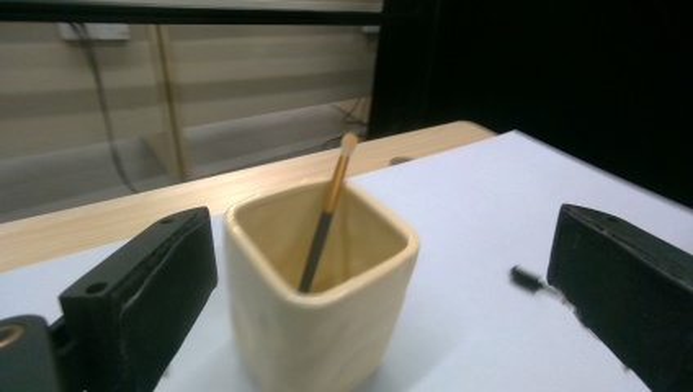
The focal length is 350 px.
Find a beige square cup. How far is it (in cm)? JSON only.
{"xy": [314, 335], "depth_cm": 15.0}
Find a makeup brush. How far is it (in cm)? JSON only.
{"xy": [350, 141], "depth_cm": 21.1}
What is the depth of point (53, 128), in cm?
108.8
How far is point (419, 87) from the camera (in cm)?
147.5
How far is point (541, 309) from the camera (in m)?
0.296
